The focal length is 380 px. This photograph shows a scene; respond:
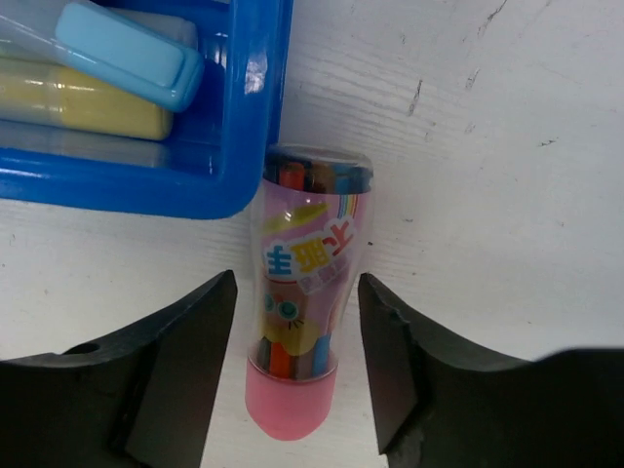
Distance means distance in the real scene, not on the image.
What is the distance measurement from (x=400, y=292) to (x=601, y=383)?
161mm

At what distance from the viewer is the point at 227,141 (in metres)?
0.09

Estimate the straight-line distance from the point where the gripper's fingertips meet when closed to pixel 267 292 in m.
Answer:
0.01

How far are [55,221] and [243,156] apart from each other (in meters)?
0.14

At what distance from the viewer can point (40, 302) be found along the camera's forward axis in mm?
195

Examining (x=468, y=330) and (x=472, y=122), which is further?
(x=468, y=330)

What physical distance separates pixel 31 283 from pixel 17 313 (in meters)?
0.02

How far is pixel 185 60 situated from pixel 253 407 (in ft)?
0.48

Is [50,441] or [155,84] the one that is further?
[155,84]

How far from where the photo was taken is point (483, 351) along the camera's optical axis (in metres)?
0.08

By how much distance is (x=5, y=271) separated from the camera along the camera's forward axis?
19.0cm

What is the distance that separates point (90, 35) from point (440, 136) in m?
0.14

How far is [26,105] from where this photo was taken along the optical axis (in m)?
0.14

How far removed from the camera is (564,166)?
0.566ft

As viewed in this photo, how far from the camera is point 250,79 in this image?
0.09 meters

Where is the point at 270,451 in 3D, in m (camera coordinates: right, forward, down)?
(-0.024, 0.221, 0.124)

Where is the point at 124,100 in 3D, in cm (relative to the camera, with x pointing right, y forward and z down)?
(-7.0, 14.2, -5.2)

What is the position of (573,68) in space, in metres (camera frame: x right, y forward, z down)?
(0.111, 0.161, -0.073)

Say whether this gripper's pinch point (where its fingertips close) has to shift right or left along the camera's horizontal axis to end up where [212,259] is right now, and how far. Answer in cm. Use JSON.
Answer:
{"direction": "left", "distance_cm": 4.3}

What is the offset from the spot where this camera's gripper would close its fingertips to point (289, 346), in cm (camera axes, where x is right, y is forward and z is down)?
(-0.3, 0.5, 2.7)

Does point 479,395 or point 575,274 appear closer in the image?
point 479,395

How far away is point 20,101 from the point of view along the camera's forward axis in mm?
144

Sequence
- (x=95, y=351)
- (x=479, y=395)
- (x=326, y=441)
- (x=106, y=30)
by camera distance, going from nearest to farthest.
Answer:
1. (x=479, y=395)
2. (x=95, y=351)
3. (x=106, y=30)
4. (x=326, y=441)

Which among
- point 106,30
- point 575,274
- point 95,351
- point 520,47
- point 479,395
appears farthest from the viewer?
point 575,274

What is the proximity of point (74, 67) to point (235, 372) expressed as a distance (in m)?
0.16

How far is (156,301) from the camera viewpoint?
0.19 m

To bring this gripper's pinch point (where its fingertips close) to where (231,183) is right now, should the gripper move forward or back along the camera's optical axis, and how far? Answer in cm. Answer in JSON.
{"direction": "back", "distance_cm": 5.7}
